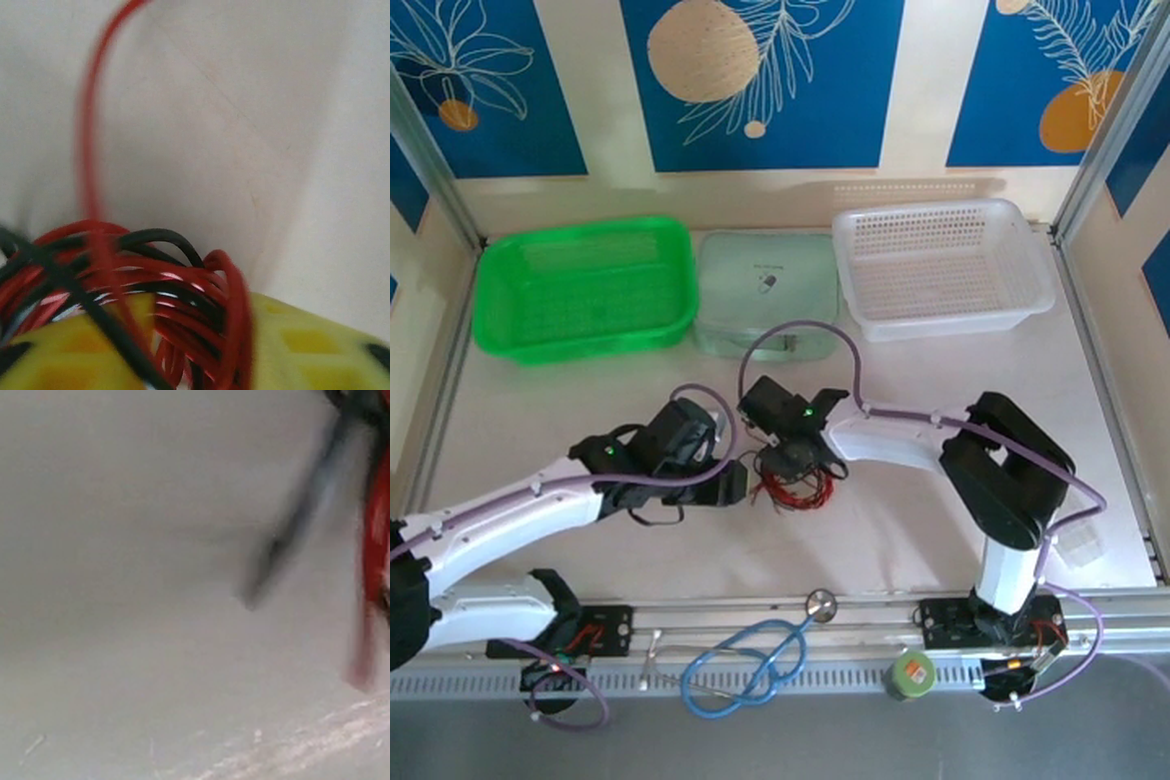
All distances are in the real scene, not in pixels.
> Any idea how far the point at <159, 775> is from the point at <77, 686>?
About 2.6 cm.
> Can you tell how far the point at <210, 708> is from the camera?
About 17.3 cm.
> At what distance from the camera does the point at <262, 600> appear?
About 17.2 cm.
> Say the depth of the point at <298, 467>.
About 17.0 cm.
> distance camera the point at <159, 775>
About 17.2 cm.
